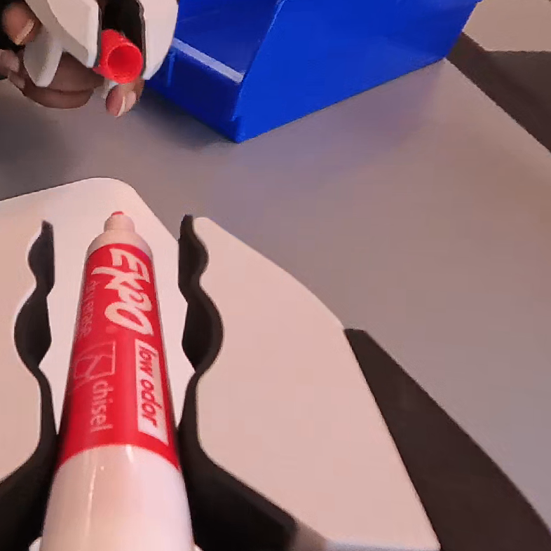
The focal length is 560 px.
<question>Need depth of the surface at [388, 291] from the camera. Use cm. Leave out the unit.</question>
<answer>32.3</answer>
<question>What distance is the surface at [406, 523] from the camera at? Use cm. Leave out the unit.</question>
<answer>7.2</answer>
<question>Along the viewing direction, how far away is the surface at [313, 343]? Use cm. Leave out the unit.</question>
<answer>9.6</answer>
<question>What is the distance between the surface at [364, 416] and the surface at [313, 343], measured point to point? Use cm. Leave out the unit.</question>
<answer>1.6</answer>
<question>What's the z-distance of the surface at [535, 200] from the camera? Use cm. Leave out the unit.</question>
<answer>41.9</answer>
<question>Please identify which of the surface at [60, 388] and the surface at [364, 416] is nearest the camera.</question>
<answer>surface at [364, 416]</answer>
